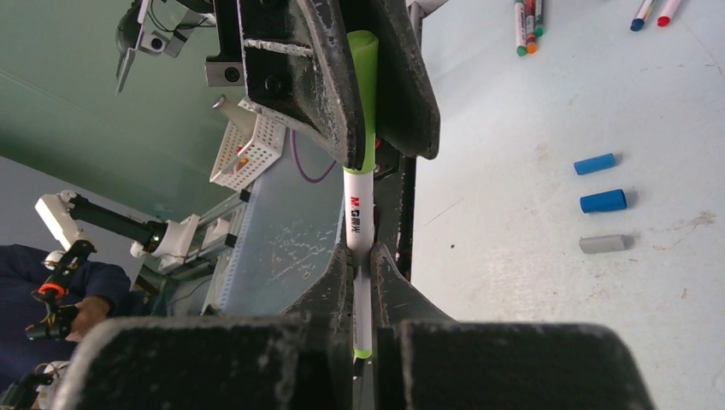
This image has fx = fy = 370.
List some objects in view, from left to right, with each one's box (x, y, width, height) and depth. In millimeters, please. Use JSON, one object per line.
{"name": "white plastic basket", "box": [209, 114, 77, 77], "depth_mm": 880}
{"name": "green marker", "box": [345, 31, 33, 143], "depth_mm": 102}
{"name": "green marker", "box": [515, 0, 13, 56], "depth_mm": 470}
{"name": "blue marker cap", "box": [574, 153, 42, 22], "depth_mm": 318}
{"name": "blue marker cap", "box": [580, 190, 48, 24], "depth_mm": 296}

